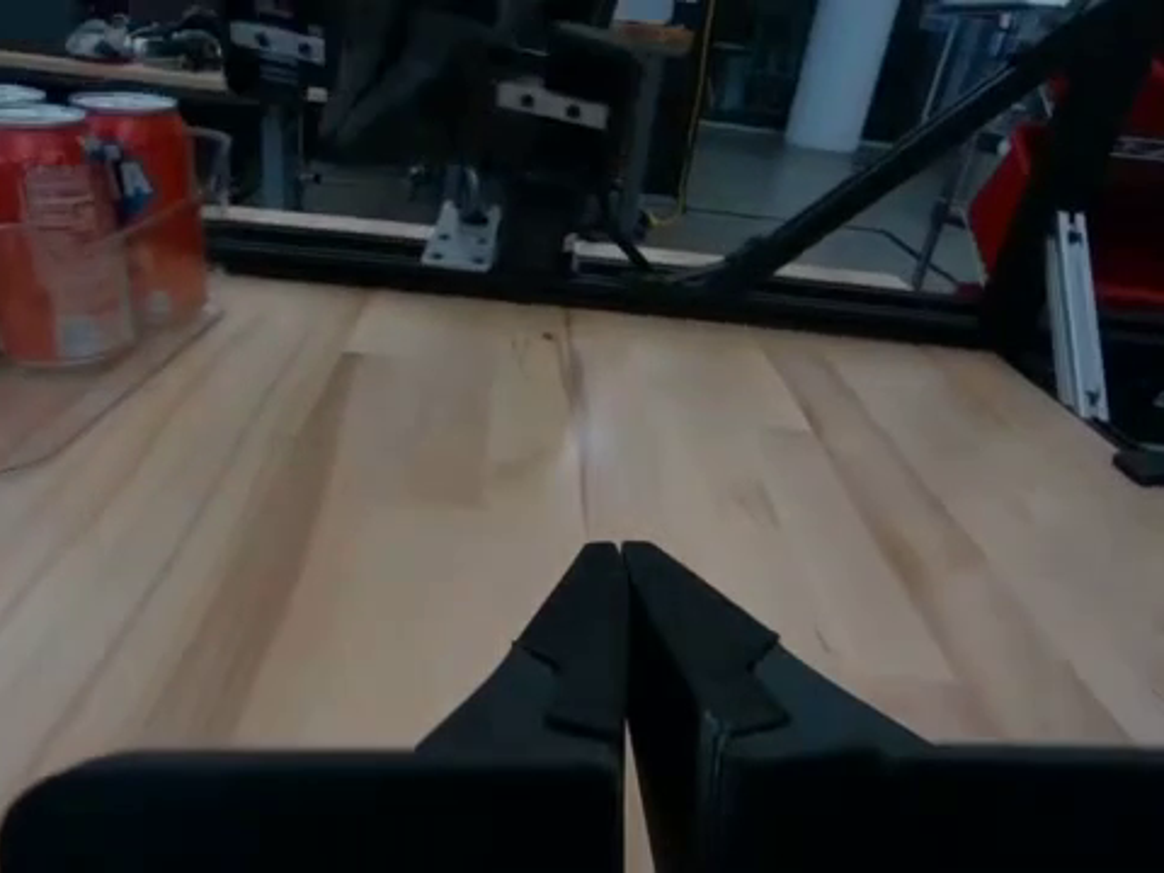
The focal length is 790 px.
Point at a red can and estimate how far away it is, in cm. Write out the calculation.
Pixel: (49, 243)
Edge pixels: (22, 106), (70, 363)
Span in the image = sqrt((70 - 22)^2 + (363 - 106)^2) = 261 px
Actual span ≈ 12.4 cm
Distance = focal length * actual span / span in the image = 790 * 12.4 / 261 = 37.5 cm
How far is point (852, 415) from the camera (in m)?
0.479
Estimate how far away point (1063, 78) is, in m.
0.520
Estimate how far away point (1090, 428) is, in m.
0.500
